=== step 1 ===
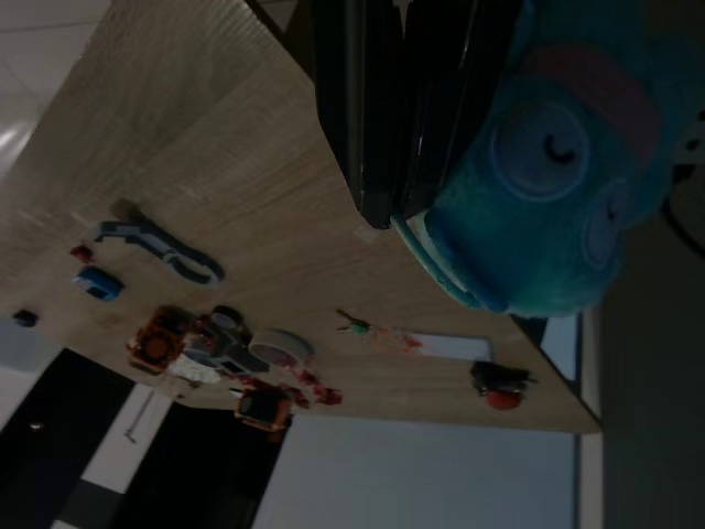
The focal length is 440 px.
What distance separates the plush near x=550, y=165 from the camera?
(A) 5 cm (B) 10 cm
B

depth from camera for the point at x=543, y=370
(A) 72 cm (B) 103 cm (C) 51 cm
C

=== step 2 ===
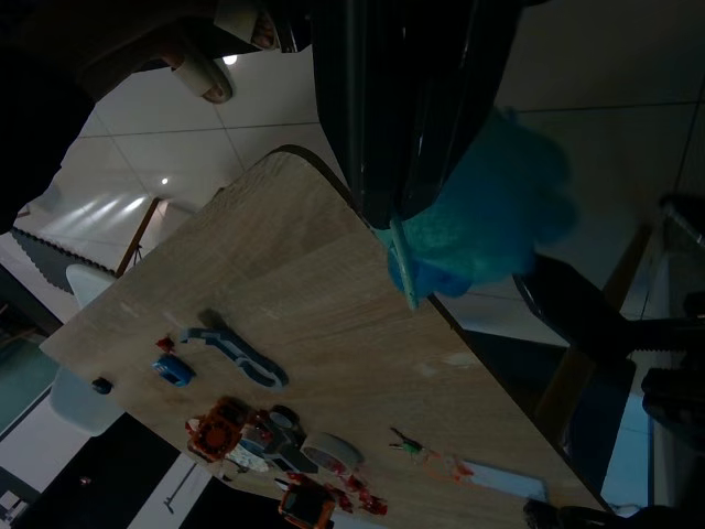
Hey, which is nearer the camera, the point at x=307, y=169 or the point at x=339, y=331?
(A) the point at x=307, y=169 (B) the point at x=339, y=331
A

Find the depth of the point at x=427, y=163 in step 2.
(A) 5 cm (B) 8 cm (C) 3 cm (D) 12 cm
B

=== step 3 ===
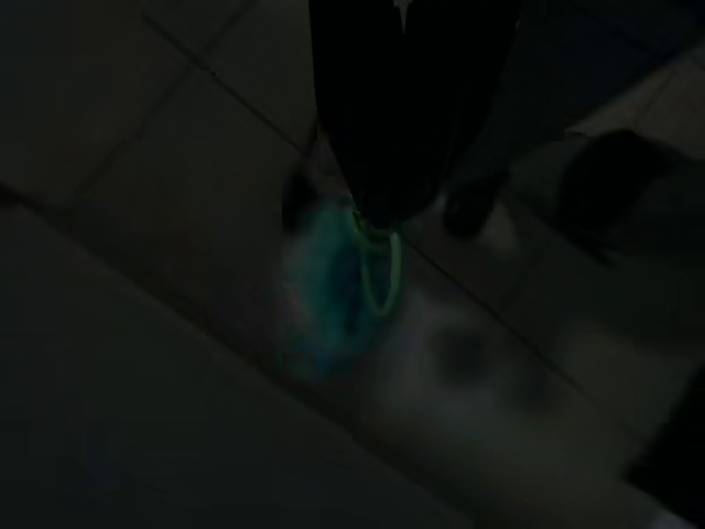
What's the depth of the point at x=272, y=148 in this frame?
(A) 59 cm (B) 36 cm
A

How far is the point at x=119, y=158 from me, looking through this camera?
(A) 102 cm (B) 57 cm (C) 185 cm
B

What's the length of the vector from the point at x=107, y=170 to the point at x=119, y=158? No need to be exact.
2 cm

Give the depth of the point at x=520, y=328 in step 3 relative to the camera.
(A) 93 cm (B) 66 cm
B

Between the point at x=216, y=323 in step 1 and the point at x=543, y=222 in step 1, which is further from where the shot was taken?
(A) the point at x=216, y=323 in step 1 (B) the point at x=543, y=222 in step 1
A

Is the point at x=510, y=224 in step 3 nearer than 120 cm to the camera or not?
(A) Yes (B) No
A

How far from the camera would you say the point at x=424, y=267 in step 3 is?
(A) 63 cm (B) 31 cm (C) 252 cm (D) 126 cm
A

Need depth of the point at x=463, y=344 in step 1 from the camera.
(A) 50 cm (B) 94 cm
A

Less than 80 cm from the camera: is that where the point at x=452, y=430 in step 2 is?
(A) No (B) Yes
B

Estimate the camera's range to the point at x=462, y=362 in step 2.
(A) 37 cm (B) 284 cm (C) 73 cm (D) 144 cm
A

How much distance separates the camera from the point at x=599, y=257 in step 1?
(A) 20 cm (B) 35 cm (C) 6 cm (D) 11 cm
D

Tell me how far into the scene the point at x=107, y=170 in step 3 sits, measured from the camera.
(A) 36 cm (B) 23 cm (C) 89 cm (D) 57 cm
D

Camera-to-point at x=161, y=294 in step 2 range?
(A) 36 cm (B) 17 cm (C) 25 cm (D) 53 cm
D

